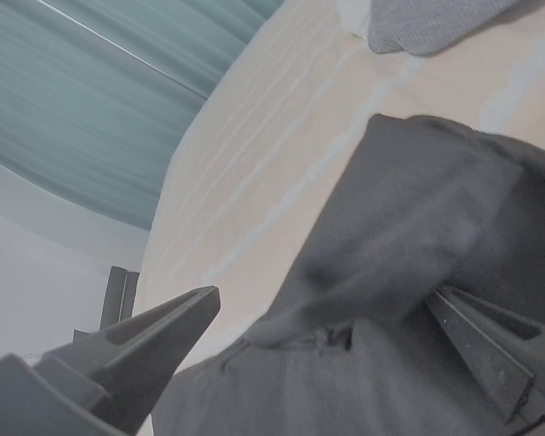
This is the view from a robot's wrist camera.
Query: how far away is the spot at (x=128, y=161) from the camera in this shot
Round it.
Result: about 162cm
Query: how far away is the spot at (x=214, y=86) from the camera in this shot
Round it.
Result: about 125cm
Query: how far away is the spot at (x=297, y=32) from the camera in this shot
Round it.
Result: about 33cm
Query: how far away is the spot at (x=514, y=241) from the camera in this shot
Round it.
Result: about 6cm
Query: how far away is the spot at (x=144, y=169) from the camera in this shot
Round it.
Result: about 171cm
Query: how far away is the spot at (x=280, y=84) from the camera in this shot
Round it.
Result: about 29cm
